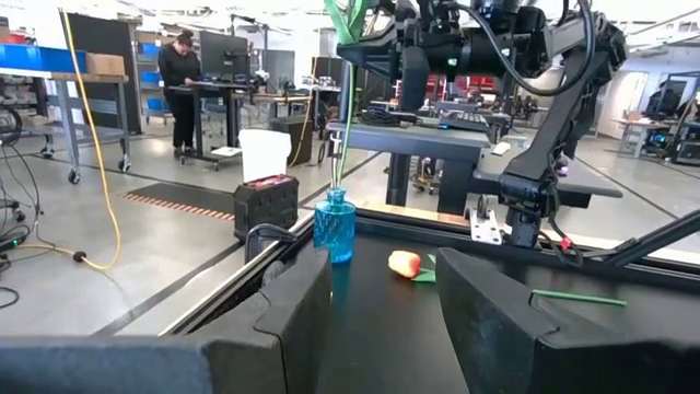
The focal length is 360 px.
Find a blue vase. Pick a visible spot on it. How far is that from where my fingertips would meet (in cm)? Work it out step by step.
Where the fingertips would meet: pixel (386, 262), depth ~ 11.0 cm
Blue vase: pixel (335, 223), depth ~ 52.5 cm
Ahead = object depth - fingertip depth = 52.5 - 11.0 = 41.5 cm
Right of the fingertips ~ -3.7 cm
Down from the fingertips ~ 1.6 cm
Straight-line distance = sqrt(ahead**2 + right**2 + down**2) = sqrt(41.5**2 + (-3.7)**2 + 1.6**2) = 41.7 cm
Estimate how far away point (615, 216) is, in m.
3.442
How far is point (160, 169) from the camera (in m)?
3.865
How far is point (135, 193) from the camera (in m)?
3.138
